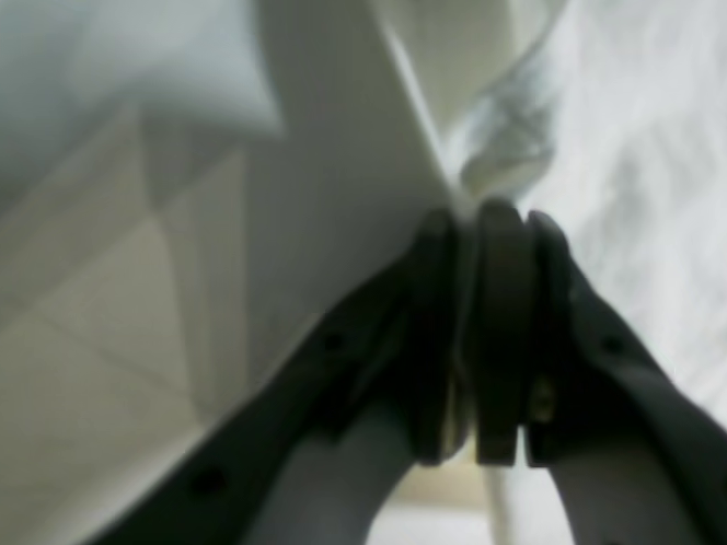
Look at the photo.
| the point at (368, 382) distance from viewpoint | 0.081 m |
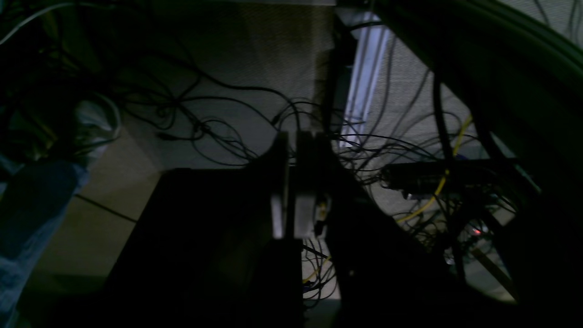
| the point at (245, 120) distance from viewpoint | 0.712 m |
